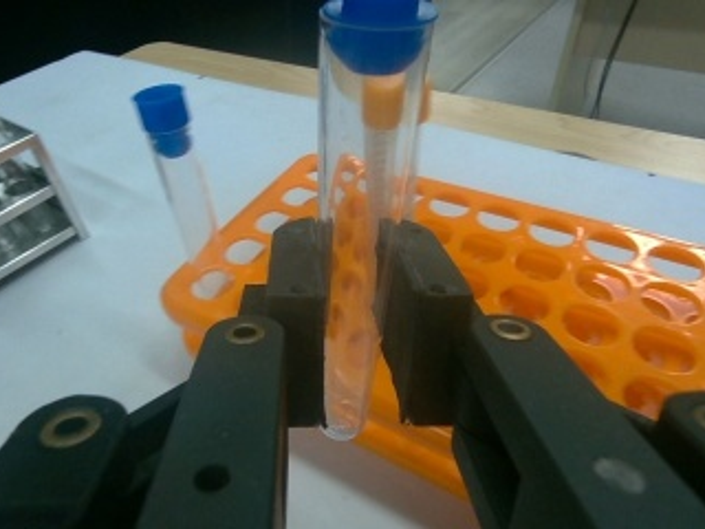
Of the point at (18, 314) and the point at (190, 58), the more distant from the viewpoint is the point at (190, 58).
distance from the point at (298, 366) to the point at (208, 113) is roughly 15.1 inches
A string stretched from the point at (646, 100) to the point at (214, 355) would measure 79.3 inches.
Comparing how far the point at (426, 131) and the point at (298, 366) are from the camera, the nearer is the point at (298, 366).
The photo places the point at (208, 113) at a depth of 16.2 inches.
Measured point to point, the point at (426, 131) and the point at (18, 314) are 11.8 inches apart.
